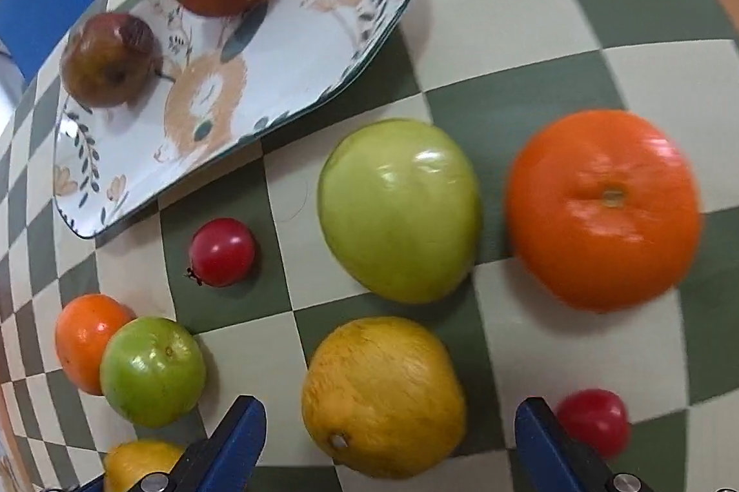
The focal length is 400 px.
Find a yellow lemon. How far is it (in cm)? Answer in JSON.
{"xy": [383, 395], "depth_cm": 10.9}
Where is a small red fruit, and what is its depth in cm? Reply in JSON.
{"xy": [221, 253], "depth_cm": 16.0}
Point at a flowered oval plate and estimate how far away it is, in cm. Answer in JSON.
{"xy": [235, 78], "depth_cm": 17.0}
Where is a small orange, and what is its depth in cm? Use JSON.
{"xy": [601, 195], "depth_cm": 9.1}
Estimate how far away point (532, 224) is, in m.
0.106
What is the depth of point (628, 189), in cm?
8.8
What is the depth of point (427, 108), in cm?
14.9
